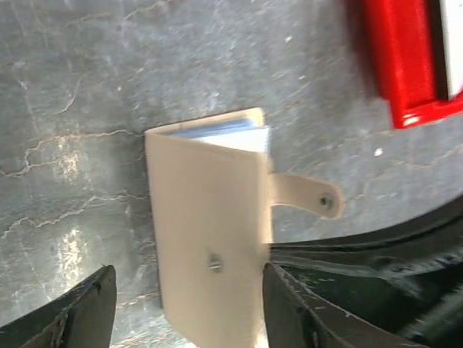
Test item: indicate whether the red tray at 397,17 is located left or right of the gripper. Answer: Right
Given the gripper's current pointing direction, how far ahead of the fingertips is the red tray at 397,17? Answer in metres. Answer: 0.160 m
